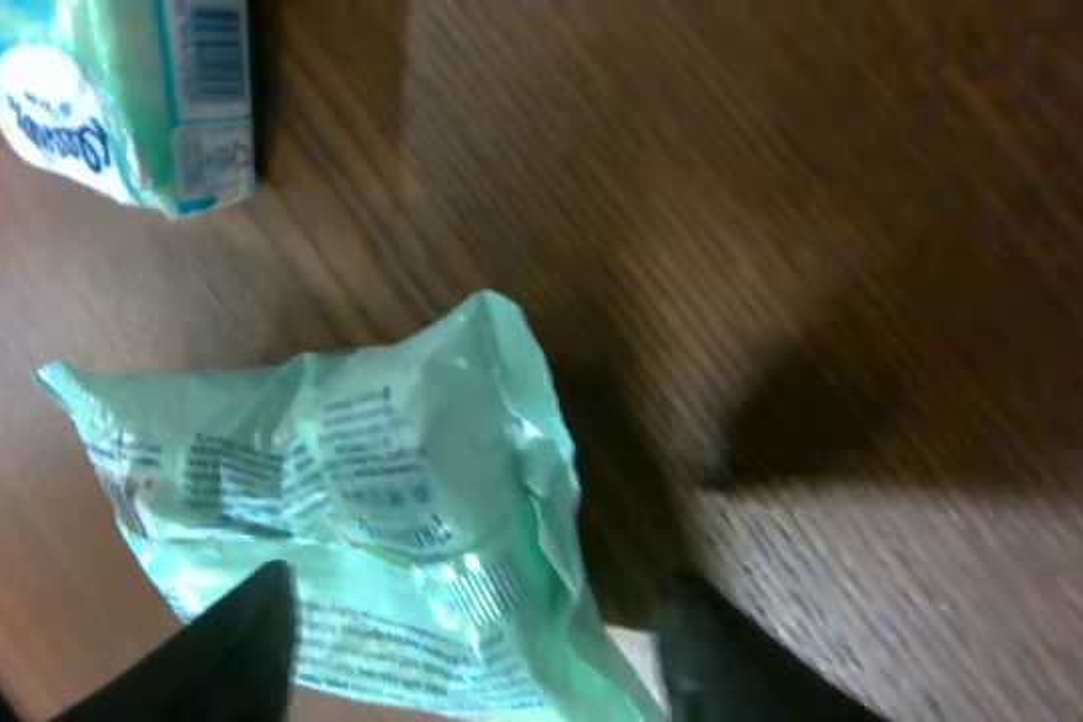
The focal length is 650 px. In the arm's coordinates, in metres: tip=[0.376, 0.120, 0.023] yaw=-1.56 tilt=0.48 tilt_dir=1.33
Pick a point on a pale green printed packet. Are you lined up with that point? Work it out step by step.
Pale green printed packet: pixel (362, 504)
Where the gripper would land: (472, 597)
Offset right in the image ≈ -0.013 m
Offset up in the image ≈ 0.016 m
Image right, in the arm's axes = (cos(yaw), sin(yaw)) = (cos(-1.56), sin(-1.56)) = (0.011, -1.000)
Image up, in the arm's axes = (-sin(yaw), cos(yaw)) = (1.000, 0.011)
Move = offset right × image right + offset up × image up = -0.013 × (0.011, -1.000) + 0.016 × (1.000, 0.011) = (0.016, 0.013) m
Target = tip + move = (0.376, 0.120) + (0.016, 0.013) = (0.392, 0.133) m
Length of the move = √(0.016² + 0.013²) = 0.021 m
Lined up (within 0.02 m)? 0.021 ≥ 0.02, so no
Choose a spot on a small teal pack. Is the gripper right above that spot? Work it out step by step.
Small teal pack: pixel (121, 101)
Where the gripper would land: (472, 597)
Offset right in the image ≈ -0.069 m
Offset up in the image ≈ 0.070 m
Image right, in the arm's axes = (cos(yaw), sin(yaw)) = (cos(-1.56), sin(-1.56)) = (0.011, -1.000)
Image up, in the arm's axes = (-sin(yaw), cos(yaw)) = (1.000, 0.011)
Move = offset right × image right + offset up × image up = -0.069 × (0.011, -1.000) + 0.070 × (1.000, 0.011) = (0.069, 0.070) m
Target = tip + move = (0.376, 0.120) + (0.069, 0.070) = (0.445, 0.190) m
Length of the move = √(0.069² + 0.070²) = 0.098 m
Lined up (within 0.02 m)? 0.098 ≥ 0.02, so no
